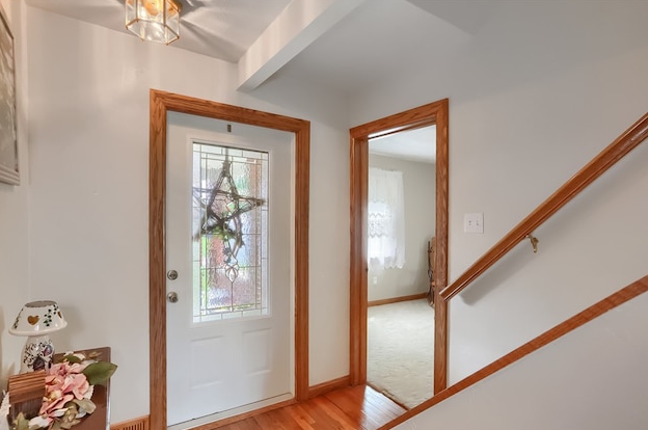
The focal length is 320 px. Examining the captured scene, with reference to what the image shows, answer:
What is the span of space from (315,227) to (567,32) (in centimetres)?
181

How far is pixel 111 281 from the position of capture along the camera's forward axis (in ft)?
5.83

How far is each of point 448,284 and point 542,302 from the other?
1.67ft

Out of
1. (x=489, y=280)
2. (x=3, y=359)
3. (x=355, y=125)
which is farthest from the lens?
(x=355, y=125)

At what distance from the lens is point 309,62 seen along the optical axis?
212 cm

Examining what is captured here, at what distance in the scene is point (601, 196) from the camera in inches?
51.7

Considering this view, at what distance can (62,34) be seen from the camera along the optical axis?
166 centimetres

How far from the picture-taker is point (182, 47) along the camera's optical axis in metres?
1.93

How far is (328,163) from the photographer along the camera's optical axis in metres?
2.51

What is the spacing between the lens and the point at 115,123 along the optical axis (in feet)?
5.86

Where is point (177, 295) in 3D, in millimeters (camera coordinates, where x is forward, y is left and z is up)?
(1999, 923, -506)

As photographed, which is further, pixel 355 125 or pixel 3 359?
pixel 355 125

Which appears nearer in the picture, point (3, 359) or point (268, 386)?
point (3, 359)

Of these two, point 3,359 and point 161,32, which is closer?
point 3,359

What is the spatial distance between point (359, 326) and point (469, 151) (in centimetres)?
162

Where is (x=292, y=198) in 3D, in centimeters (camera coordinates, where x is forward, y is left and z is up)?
(239, 24, 12)

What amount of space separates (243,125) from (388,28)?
110cm

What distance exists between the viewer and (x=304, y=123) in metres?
2.39

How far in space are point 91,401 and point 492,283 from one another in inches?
70.4

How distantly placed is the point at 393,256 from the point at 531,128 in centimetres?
375

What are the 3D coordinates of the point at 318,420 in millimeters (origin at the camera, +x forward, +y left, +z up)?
(2136, 38, -1384)

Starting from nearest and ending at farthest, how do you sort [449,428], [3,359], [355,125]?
1. [449,428]
2. [3,359]
3. [355,125]

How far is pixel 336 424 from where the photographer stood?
6.87 feet
